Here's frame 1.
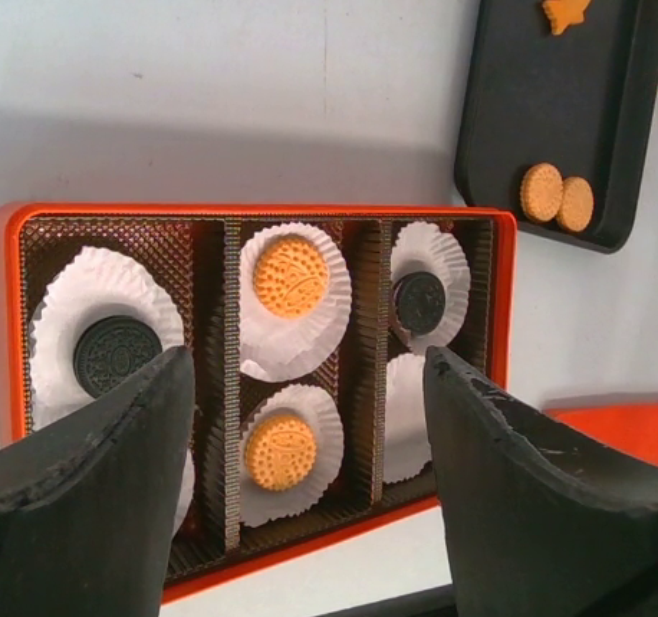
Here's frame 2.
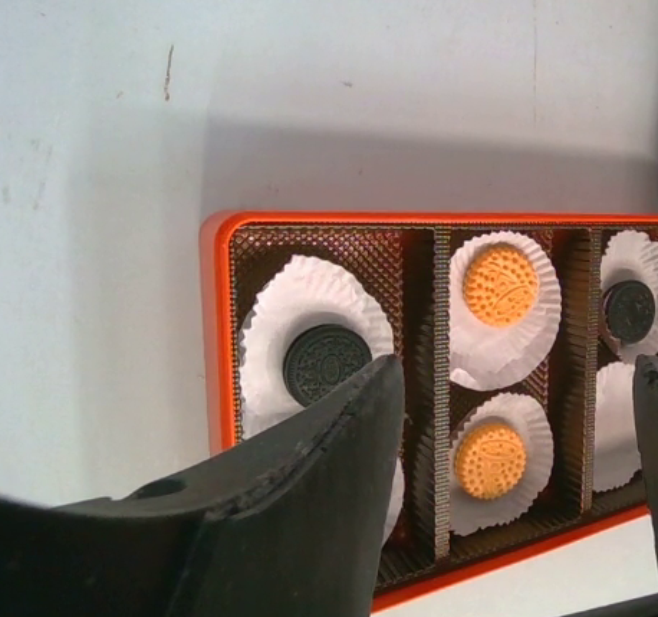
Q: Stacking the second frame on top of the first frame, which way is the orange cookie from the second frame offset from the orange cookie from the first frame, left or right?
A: right
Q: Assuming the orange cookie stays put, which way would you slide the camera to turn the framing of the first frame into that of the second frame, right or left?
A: left
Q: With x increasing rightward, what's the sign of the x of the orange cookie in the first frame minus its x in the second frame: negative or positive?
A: negative
